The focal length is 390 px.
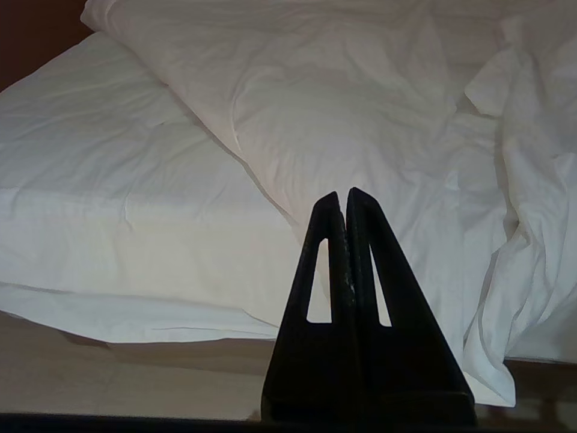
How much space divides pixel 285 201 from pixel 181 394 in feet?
2.049

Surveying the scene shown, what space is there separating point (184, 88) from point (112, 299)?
35.0 cm

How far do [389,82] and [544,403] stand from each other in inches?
27.78

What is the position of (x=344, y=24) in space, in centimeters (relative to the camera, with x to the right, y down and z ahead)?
(9.1, -30.8, 63.1)

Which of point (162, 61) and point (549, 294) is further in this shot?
point (162, 61)

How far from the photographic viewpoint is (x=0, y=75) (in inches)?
61.75

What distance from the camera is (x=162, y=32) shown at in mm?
646

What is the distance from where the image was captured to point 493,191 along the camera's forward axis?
0.418 m

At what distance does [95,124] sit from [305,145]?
37.0 cm

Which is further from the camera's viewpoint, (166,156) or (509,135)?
(166,156)

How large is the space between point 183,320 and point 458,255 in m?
0.434

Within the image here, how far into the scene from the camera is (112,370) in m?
0.914

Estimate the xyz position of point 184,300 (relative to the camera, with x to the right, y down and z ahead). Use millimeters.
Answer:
(-159, 130, 614)

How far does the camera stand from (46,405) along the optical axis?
0.881 meters

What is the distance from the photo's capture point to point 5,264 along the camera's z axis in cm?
63.6

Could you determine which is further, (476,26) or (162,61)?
(476,26)

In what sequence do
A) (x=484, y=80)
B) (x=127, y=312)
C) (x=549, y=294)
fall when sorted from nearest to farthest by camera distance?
(x=549, y=294), (x=484, y=80), (x=127, y=312)

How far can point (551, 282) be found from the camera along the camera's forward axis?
1.174 feet

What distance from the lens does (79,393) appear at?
34.72 inches

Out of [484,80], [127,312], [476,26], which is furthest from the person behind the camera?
[476,26]

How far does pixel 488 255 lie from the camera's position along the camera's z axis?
0.370m

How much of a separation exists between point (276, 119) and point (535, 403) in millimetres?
770

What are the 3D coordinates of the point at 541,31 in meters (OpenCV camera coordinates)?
(0.425, -0.311, 0.639)
